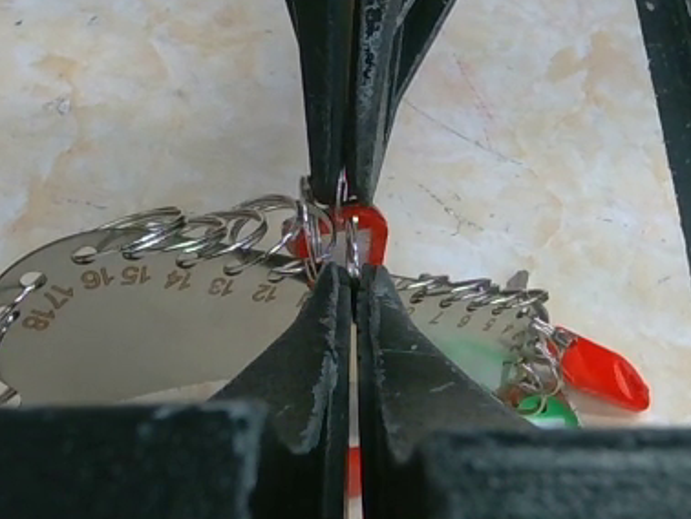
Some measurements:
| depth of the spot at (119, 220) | 27.4 cm. |
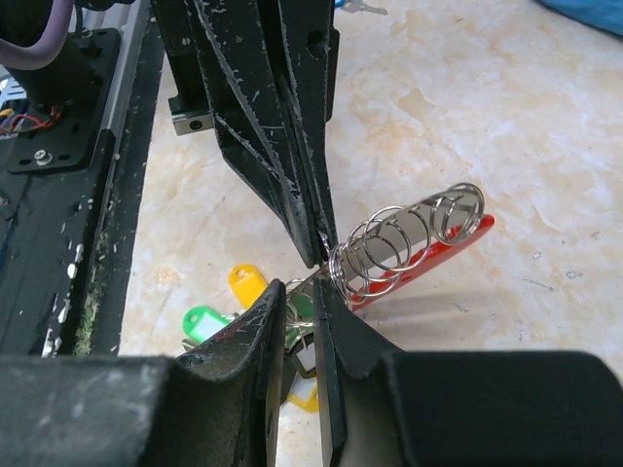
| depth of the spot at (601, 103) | 32.4 cm. |
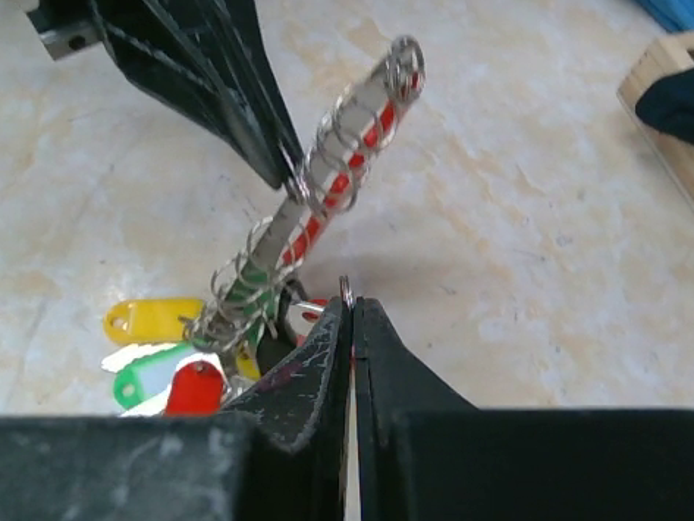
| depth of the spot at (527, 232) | 32.9 cm. |
